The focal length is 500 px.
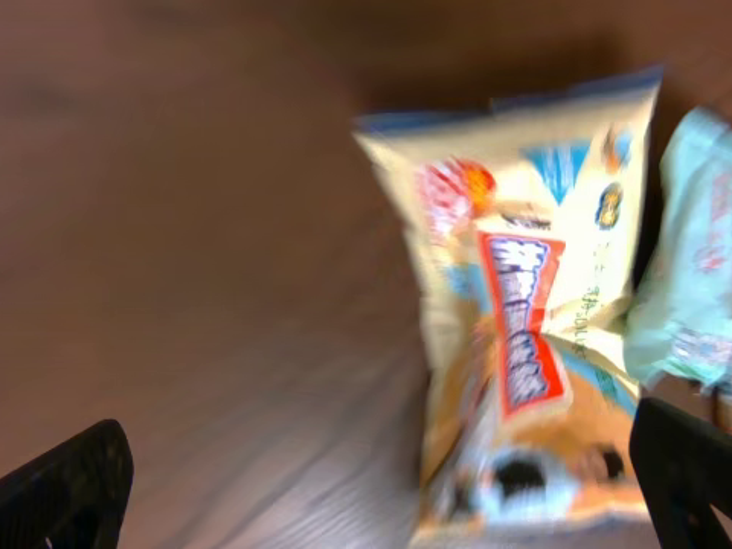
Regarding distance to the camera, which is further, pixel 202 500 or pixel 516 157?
pixel 202 500

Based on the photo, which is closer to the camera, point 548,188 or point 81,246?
point 548,188

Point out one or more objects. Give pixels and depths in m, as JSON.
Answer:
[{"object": "bag", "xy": [523, 322], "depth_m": 0.232}]

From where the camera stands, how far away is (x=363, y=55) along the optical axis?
10.00 inches

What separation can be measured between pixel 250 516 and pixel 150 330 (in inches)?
4.52

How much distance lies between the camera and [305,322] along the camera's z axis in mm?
263

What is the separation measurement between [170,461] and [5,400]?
0.307 ft

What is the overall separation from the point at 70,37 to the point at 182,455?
225 millimetres

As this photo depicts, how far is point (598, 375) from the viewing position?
23.6 cm

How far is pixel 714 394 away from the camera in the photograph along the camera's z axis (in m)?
0.255

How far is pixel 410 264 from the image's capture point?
261mm

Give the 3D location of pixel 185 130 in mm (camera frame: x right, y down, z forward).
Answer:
(-93, -75, 255)

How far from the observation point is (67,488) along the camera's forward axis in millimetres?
73

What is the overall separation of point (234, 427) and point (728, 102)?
31.2cm

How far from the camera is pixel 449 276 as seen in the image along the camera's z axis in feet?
0.773

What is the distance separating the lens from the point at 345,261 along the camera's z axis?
262 mm

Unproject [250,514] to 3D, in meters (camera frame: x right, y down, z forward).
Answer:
(-0.063, 0.131, 0.269)

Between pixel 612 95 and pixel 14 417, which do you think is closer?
pixel 612 95
